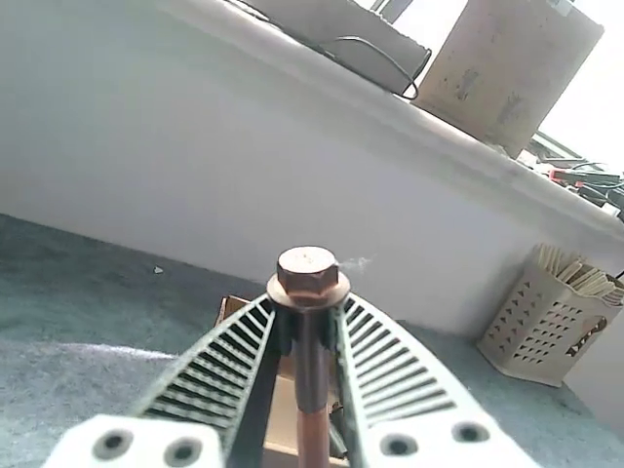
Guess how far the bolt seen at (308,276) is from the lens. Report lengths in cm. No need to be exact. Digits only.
12
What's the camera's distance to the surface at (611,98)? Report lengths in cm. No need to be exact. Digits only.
97
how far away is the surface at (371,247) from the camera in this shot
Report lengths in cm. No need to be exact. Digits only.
57
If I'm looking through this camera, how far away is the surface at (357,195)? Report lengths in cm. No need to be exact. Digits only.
53
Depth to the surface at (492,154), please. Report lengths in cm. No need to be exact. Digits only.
51
